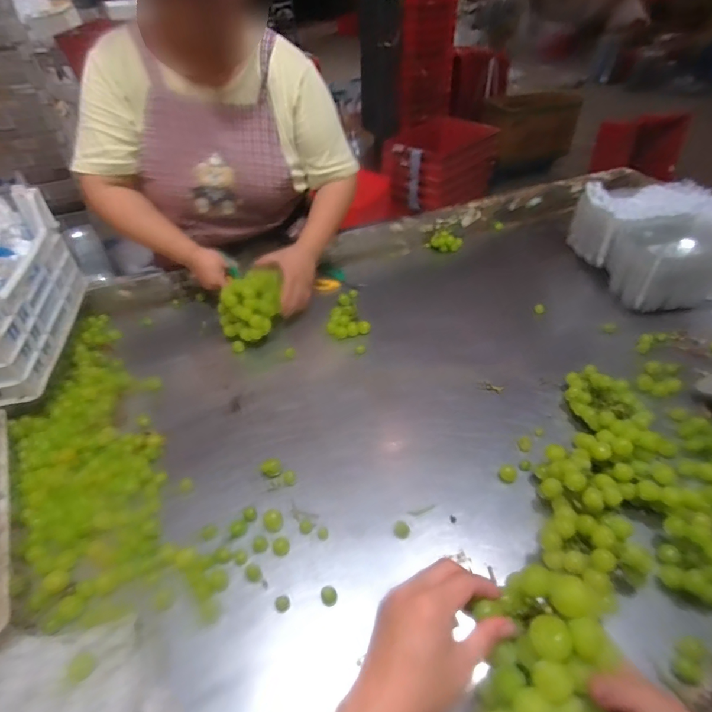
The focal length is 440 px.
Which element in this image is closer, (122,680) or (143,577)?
(122,680)

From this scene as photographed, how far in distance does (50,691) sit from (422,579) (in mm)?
451

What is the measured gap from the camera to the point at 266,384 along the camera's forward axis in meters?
0.86

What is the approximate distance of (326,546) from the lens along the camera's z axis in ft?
2.07

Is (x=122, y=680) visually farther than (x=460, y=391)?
No

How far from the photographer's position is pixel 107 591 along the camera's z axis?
22.37 inches

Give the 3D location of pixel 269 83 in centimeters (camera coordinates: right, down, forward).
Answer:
(-18.0, -57.0, 91.1)

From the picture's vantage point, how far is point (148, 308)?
1.01 m

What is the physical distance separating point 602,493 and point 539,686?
1.190 ft

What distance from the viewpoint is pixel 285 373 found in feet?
2.90

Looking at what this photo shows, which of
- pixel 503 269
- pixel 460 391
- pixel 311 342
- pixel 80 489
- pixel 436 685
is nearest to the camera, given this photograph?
pixel 436 685

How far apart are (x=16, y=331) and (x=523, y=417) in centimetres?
87.1

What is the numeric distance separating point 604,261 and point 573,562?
2.341 ft

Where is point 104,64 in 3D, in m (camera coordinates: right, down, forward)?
(-0.471, -0.547, 0.817)

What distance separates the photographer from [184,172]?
2.864 ft

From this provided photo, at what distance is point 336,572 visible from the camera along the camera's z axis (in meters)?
0.61

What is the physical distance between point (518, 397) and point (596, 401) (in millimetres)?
125

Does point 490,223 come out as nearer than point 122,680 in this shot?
No

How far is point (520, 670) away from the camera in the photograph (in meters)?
0.31

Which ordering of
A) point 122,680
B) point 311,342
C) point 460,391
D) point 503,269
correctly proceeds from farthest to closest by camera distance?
point 503,269
point 311,342
point 460,391
point 122,680

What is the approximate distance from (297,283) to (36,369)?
49.9cm

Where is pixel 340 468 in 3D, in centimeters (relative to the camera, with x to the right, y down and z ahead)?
(-2.6, 18.4, 71.3)

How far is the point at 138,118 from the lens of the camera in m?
0.84
